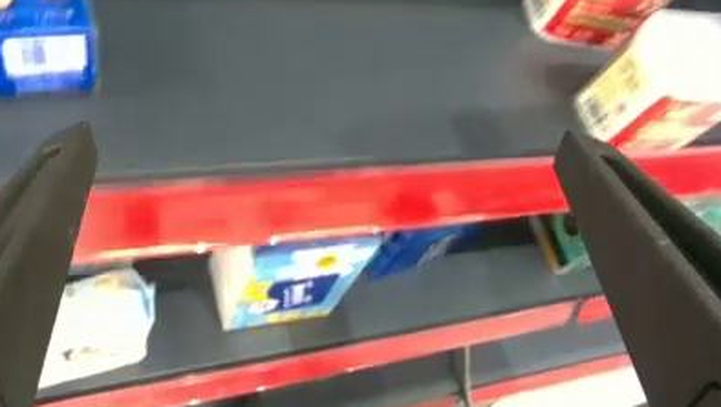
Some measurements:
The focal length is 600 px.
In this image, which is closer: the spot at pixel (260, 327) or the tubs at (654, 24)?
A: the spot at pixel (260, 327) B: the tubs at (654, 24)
B

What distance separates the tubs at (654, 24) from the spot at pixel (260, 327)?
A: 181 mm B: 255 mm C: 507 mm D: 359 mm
C

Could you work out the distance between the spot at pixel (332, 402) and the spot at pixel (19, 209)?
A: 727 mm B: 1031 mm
B

